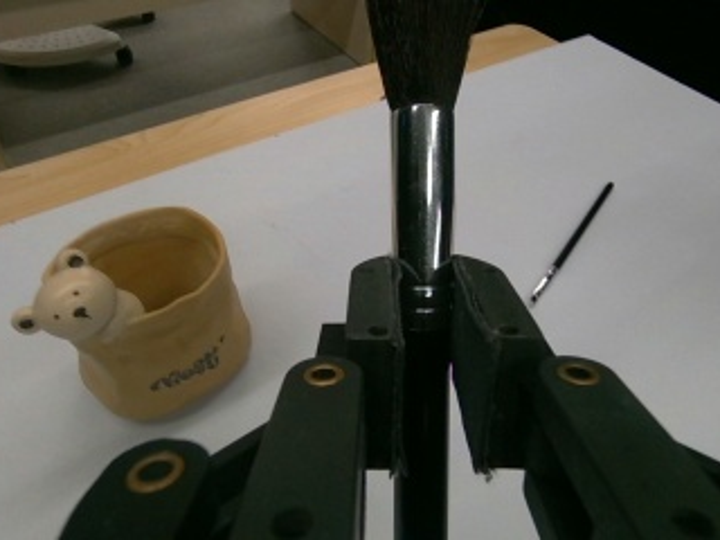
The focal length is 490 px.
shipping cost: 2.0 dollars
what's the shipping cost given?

the shipping cost is 2.0 dollars.

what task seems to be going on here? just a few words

picking up or moving a brush

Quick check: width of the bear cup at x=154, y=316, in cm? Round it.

Best guess: 10 cm.

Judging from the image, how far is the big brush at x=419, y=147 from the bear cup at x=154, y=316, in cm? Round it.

That's roughly 16 cm.

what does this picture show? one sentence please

a dark gripper holds a large brush with a silver collar over a white surface, with a tan bear pot on the left and a thin black brush on the right.

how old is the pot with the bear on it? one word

unknown

